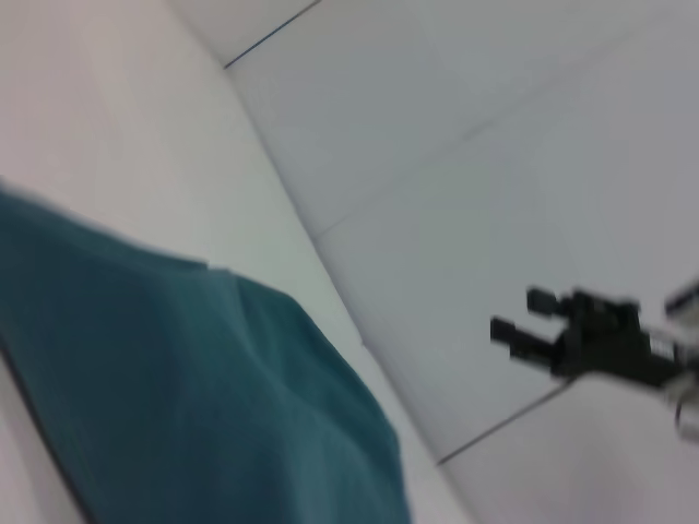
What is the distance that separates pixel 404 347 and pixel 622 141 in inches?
15.44

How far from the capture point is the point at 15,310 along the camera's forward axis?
27.6 cm

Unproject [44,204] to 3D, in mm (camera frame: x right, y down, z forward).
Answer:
(-154, -32, 348)

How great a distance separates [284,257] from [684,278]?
0.472m

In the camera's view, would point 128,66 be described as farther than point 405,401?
No

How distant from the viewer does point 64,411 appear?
267mm

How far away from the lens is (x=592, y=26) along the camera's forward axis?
937 mm

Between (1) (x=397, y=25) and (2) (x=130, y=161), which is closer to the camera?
(2) (x=130, y=161)

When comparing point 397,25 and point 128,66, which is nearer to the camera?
point 128,66

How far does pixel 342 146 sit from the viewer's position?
103.5cm

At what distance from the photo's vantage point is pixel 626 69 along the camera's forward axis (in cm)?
90.1

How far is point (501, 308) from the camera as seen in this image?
866mm

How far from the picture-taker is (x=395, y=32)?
3.465 ft

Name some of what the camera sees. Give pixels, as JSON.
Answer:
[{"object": "shirt", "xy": [187, 393]}]

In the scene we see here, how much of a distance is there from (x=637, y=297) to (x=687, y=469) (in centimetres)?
20.1

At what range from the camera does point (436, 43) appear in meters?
1.024

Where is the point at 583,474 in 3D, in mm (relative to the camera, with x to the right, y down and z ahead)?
(276, 238, 768)

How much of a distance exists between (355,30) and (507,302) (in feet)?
1.711
